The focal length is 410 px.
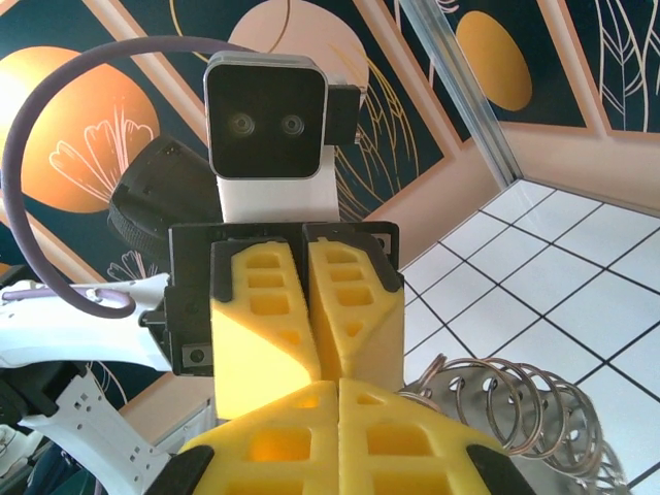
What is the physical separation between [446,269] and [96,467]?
57.7cm

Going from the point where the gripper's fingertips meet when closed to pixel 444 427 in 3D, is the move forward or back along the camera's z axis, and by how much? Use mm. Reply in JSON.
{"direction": "back", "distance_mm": 25}

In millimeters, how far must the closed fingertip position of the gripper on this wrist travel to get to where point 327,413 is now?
20

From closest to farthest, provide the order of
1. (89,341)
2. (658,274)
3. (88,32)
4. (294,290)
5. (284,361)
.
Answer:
(284,361) < (294,290) < (89,341) < (658,274) < (88,32)

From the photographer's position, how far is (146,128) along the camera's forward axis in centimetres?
68.1

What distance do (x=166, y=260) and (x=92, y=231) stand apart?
56.7cm

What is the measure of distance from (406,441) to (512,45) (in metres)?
0.670

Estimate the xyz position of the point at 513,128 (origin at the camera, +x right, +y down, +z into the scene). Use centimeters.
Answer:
(33.5, -22.5, 74.0)

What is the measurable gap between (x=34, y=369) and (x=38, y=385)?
16 mm

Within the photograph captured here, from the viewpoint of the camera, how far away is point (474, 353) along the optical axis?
21.46 inches

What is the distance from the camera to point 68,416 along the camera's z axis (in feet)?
1.366

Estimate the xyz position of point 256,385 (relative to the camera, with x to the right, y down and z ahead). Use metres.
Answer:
(-0.019, 0.034, 0.103)

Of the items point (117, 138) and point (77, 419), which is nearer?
point (77, 419)

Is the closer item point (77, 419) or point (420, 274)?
point (77, 419)

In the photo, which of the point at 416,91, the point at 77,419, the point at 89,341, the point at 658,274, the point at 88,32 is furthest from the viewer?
the point at 416,91

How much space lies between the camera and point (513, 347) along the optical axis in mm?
516

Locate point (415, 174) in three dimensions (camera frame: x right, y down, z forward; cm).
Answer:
(17.0, -15.3, 81.2)

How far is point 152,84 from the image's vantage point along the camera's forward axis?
66.0 centimetres

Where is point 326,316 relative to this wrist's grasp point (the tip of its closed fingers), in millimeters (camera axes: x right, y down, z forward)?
(-3, -17, 16)

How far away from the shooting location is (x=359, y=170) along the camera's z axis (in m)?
0.786

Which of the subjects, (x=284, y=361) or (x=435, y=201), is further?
(x=435, y=201)

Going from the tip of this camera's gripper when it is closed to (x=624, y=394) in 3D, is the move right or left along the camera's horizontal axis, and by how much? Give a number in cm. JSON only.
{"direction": "right", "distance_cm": 28.8}

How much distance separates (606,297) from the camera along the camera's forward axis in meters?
0.486

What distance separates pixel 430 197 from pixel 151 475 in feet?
2.195

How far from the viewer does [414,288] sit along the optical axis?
0.736 m

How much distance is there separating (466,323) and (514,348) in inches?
3.48

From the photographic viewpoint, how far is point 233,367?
0.106 meters
